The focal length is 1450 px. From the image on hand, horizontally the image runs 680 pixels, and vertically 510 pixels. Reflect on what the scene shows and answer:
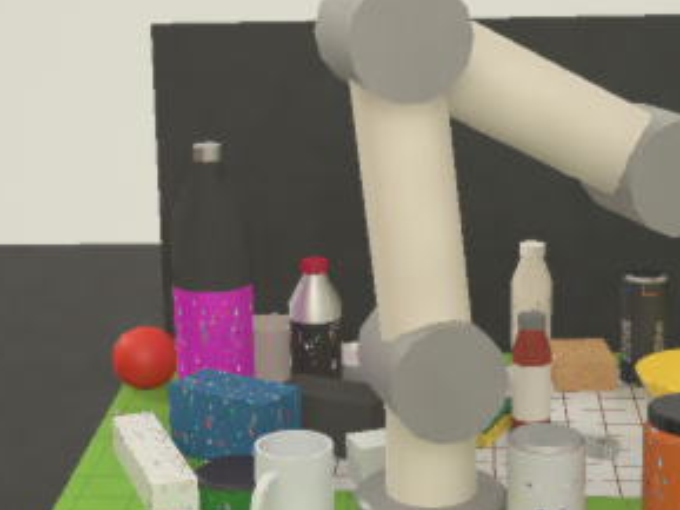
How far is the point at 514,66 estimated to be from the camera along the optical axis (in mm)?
1247

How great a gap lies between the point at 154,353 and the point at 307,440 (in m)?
0.422

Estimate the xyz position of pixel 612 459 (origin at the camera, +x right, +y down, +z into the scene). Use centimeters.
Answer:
(28.2, 21.1, 150.5)

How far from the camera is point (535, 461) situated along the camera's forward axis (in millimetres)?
1215

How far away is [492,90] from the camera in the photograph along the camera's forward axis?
48.90 inches

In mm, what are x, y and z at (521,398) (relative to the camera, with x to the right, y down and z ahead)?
(195, 154, 1571)

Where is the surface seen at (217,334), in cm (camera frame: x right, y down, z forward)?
(-13.4, 8.7, 159.0)

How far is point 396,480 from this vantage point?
52.04 inches

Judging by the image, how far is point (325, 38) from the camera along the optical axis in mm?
1247

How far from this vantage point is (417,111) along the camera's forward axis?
1.221 metres

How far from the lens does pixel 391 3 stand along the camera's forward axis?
1175 millimetres

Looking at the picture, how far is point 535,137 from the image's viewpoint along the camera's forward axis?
4.188ft

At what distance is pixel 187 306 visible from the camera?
159.0cm
